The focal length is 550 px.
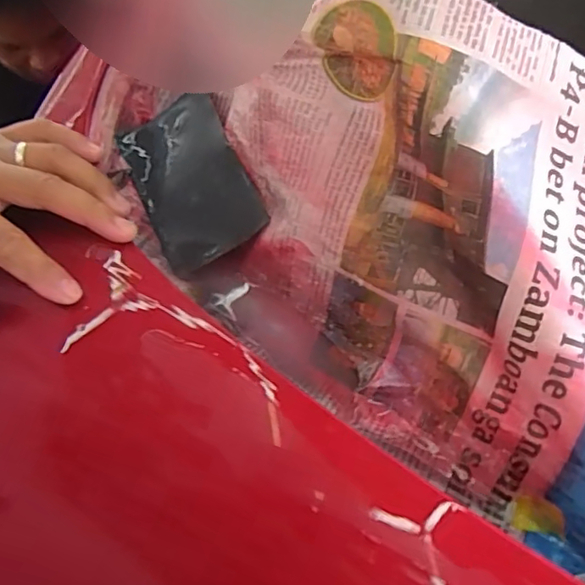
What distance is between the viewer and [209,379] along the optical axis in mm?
291

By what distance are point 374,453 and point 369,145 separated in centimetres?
15.8

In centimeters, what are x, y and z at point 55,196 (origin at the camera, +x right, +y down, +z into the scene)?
(-13.4, -5.5, 31.4)

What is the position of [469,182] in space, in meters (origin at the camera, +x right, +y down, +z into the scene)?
(0.081, -0.050, 0.253)

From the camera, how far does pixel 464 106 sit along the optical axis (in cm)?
25.3

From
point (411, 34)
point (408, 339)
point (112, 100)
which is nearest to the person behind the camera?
point (411, 34)

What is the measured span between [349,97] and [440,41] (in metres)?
0.056

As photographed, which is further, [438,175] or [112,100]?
[112,100]

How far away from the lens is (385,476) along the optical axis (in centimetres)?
26.9

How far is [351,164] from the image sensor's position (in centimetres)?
29.1

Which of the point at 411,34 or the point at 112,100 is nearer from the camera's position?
the point at 411,34

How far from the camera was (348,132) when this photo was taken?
29.1 cm

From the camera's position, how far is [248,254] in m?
0.339

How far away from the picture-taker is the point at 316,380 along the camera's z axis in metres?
0.315

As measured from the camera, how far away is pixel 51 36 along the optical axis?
2.777 feet

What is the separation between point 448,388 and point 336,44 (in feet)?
0.614

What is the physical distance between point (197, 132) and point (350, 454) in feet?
0.743

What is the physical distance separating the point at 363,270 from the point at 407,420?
0.086 meters

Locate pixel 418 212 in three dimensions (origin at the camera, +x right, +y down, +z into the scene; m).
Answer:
(0.065, -0.041, 0.285)

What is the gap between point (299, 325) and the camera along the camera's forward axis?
0.331m

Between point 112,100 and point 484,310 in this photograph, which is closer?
point 484,310

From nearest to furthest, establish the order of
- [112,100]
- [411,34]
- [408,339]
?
[411,34] → [408,339] → [112,100]

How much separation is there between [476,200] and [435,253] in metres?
0.040
